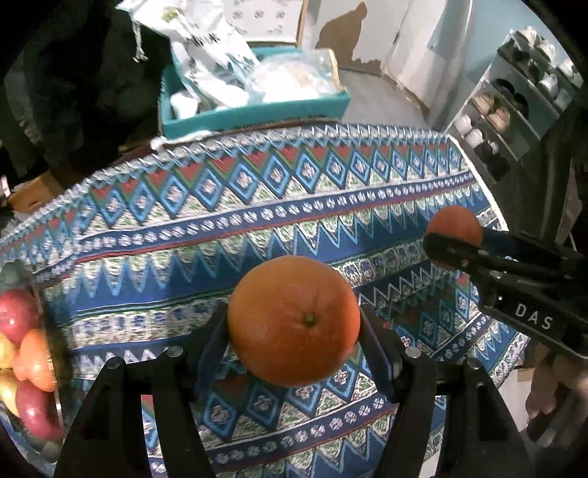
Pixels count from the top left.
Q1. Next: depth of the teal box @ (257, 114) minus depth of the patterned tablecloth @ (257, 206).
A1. 103 millimeters

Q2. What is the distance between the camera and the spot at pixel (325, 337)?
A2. 84 millimeters

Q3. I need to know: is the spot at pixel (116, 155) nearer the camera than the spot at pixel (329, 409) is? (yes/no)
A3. no

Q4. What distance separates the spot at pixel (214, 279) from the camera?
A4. 186 millimeters

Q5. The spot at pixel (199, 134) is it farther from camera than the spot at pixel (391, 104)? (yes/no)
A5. no

